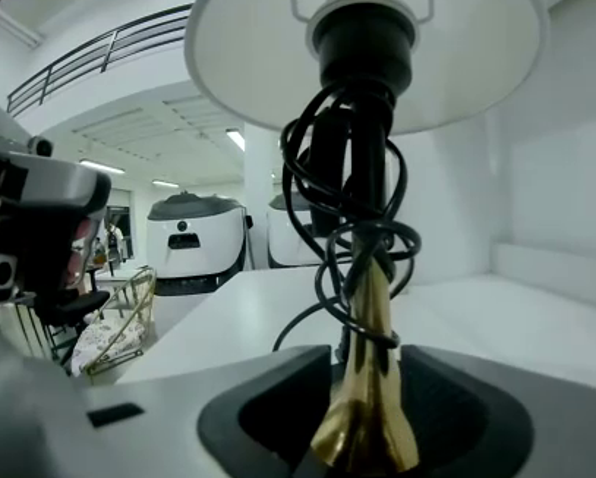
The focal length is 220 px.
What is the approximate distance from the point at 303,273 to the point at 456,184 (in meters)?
0.409

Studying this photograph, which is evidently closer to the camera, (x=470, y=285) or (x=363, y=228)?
(x=363, y=228)

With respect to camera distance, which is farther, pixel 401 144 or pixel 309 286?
pixel 309 286

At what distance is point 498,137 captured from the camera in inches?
11.57

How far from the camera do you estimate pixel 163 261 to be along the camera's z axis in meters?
1.091

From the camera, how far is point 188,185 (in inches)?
188.09

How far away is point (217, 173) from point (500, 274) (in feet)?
16.874

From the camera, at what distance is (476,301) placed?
248mm

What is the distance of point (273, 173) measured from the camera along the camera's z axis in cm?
194.4

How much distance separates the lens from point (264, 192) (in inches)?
75.76

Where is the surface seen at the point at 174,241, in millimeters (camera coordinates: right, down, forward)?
(-617, 12, 1093)

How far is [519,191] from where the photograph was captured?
0.271 metres

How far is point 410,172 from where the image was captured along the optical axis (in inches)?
12.62

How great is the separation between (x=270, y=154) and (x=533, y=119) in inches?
74.12

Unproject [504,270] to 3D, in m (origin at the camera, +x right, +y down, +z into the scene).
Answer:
(0.374, 0.063, 0.293)

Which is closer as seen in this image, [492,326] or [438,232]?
[492,326]

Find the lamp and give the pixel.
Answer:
(362, 24)

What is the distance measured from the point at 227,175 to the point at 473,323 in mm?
5025
